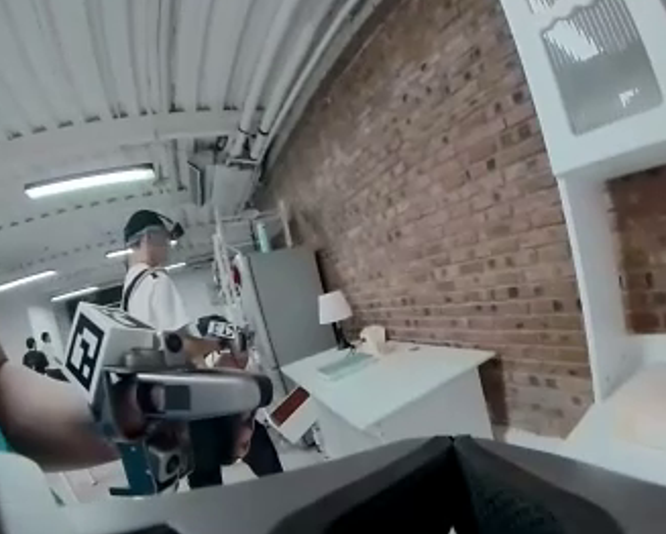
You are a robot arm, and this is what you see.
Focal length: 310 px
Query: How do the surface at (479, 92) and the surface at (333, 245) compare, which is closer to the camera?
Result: the surface at (479, 92)
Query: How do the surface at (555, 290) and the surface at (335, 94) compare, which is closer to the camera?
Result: the surface at (555, 290)
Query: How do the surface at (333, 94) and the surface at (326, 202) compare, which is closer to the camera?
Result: the surface at (333, 94)
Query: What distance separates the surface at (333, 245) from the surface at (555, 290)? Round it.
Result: ~6 feet
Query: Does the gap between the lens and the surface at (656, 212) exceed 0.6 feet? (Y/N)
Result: Y
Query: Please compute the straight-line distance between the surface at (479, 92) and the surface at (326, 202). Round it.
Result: ~5 feet
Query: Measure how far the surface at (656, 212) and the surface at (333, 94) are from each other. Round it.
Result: ~6 feet
